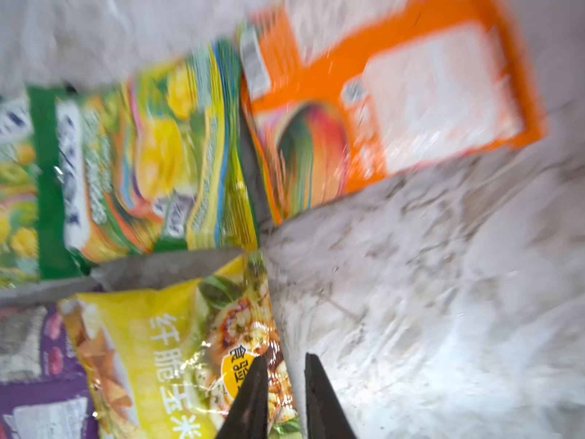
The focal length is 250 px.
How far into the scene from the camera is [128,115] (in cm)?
16.5

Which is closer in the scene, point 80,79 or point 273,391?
point 273,391

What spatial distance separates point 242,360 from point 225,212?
8.6 centimetres

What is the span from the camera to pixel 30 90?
0.185 m

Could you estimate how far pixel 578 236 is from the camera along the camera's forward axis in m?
0.142

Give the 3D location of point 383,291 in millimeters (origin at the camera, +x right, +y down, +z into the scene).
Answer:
(59, 44, 160)

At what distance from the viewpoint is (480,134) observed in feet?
0.444

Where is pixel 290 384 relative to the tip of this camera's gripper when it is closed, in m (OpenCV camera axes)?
(0.002, 0.053, 0.076)

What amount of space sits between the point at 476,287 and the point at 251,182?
15.9cm

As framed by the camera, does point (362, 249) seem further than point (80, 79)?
No

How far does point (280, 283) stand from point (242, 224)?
1.90 inches

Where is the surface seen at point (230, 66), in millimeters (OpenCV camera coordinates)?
(-41, -93, 164)

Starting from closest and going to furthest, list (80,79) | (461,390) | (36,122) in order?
(461,390) < (36,122) < (80,79)

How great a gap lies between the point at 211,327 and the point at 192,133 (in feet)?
0.376

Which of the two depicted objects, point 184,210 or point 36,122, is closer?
point 184,210

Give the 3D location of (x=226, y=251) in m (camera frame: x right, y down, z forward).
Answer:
(-0.050, 0.023, 0.182)

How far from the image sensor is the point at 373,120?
0.449 feet

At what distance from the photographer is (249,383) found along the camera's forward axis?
0.246 feet

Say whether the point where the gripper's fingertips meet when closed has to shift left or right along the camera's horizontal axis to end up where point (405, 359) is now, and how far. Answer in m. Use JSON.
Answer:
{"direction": "right", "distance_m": 0.075}

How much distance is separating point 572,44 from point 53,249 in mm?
354

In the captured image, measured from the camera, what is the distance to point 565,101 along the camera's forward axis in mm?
148

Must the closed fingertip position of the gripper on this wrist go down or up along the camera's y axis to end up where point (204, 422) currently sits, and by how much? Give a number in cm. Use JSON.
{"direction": "down", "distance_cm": 5.5}

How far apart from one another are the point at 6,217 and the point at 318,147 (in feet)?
0.785

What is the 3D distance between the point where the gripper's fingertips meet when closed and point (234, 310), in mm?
63

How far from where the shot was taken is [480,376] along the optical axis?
0.147 meters

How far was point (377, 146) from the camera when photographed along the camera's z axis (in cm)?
13.8

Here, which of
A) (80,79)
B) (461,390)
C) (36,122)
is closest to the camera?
(461,390)
